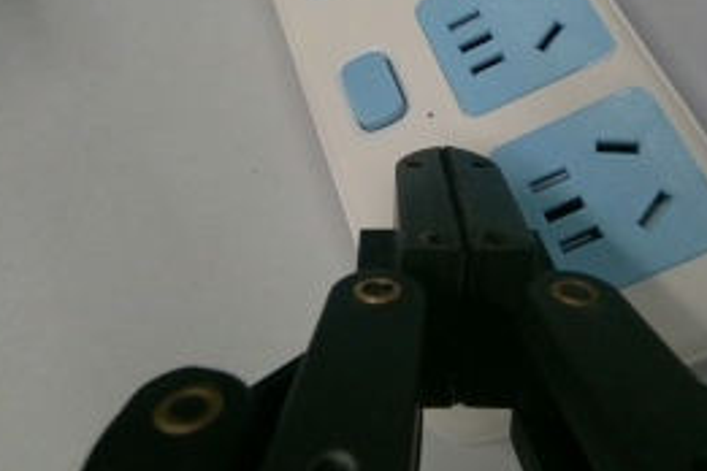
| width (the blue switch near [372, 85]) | 1.1 centimeters |
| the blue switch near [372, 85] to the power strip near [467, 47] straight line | 2.3 centimeters |
